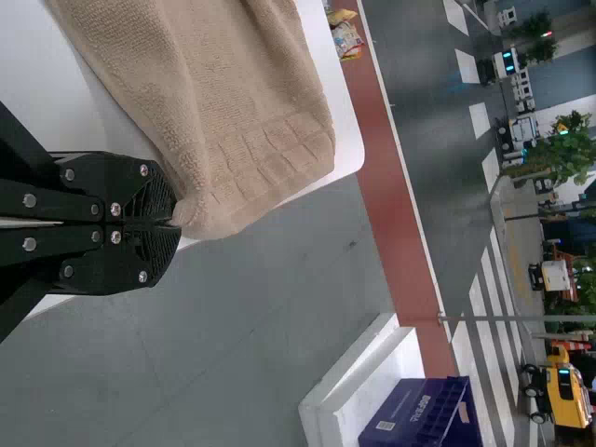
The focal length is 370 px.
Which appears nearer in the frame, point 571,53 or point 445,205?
point 445,205

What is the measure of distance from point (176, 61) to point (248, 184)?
10.3 cm

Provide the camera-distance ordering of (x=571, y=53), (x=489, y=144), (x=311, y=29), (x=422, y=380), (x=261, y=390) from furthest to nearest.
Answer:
(x=571, y=53), (x=489, y=144), (x=422, y=380), (x=261, y=390), (x=311, y=29)

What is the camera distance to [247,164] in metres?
0.303

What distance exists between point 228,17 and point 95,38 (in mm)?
128

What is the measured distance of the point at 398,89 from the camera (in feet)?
10.464

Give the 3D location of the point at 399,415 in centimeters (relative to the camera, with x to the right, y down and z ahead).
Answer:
(40.8, 82.3, 153.6)

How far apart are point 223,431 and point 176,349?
1.101ft

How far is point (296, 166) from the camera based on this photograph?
0.327 metres

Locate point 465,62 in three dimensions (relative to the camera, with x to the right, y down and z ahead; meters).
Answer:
(2.756, -2.691, 6.160)

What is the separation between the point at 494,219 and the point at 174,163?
21.427ft

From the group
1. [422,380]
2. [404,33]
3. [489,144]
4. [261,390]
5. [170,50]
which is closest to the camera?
[170,50]

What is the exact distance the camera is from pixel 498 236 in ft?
19.497

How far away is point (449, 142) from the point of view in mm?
4385

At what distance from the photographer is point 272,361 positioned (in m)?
1.430

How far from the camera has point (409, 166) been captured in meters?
3.100

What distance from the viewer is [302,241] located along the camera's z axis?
171.0 centimetres

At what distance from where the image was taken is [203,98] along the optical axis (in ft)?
0.927

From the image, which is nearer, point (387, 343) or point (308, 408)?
point (308, 408)

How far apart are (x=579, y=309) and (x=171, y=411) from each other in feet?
34.346

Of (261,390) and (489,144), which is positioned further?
(489,144)

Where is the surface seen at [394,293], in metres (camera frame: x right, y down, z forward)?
(0.615, 0.486, 2.450)
